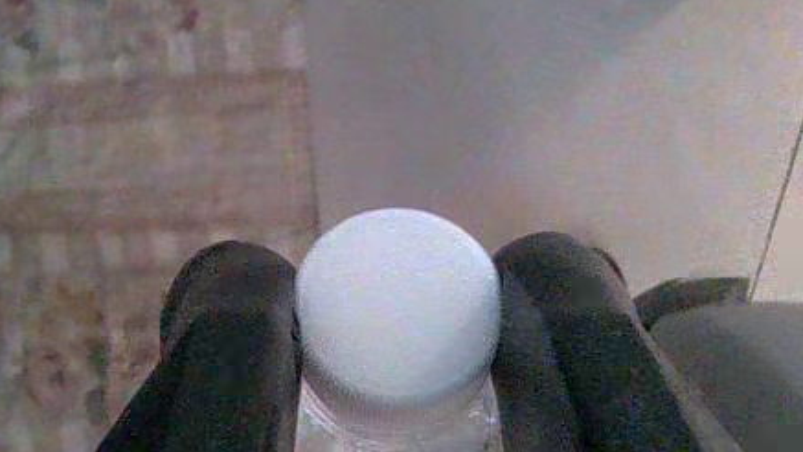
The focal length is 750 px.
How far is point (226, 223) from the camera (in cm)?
65.1
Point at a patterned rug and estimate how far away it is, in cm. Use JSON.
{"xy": [96, 210], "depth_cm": 66.4}
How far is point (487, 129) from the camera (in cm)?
61.0
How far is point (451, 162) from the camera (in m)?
0.619
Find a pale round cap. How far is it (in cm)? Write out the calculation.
Position in the image: (399, 309)
Edge pixels: (397, 210), (397, 427)
Size in the image = 427 - 210 = 217 px
Physical size ≈ 2.7 cm
Distance from the camera = focal length · physical size / size in the image = 750 · 2.7 / 217 = 9.3 cm
